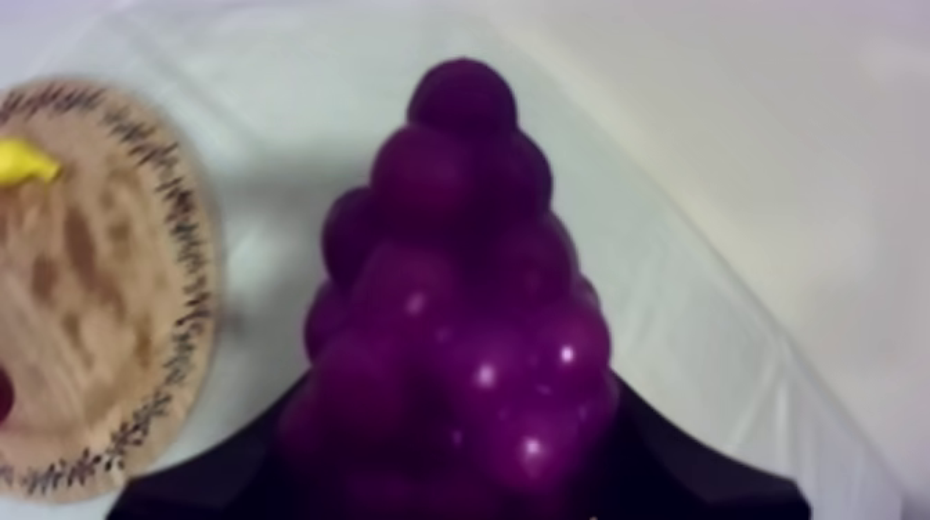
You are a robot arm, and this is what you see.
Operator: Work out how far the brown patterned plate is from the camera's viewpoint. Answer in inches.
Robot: 11.9 inches
